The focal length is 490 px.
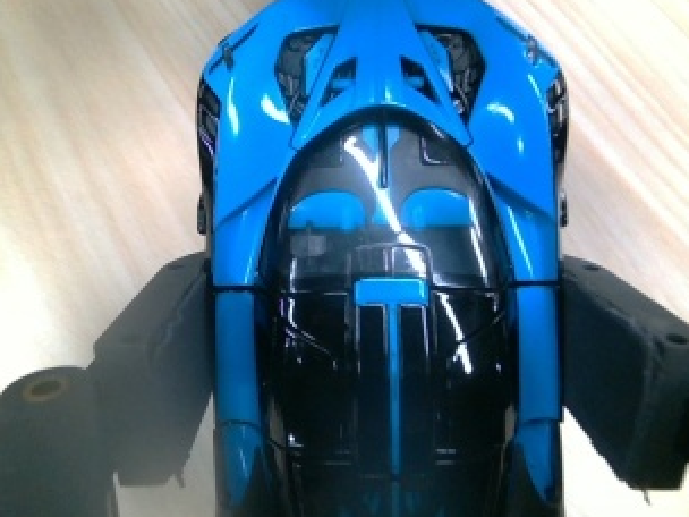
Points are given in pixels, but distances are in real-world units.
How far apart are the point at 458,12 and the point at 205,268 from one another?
60 millimetres

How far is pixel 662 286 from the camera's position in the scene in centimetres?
14.2

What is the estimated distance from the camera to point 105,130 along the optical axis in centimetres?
16.0

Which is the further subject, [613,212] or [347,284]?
[613,212]

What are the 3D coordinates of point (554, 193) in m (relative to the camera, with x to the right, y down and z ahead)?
(0.033, -0.010, 0.079)

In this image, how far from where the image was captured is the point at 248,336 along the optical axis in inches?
3.04

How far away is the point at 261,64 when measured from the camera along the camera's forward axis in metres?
0.08

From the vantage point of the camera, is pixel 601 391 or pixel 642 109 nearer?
pixel 601 391

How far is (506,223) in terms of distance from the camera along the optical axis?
78mm

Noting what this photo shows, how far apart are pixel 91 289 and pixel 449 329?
4.58 inches

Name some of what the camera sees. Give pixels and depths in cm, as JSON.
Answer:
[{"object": "blue car", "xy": [386, 212], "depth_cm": 7.7}]

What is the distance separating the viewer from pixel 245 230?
7.8cm

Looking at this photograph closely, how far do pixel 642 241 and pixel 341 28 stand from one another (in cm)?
11.4

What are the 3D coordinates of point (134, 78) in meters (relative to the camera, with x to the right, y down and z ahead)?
(-0.072, -0.062, 0.166)

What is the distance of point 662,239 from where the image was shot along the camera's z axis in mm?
147

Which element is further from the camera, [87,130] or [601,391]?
[87,130]

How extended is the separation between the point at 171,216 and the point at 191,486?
0.08 metres

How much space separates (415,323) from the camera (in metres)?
0.07
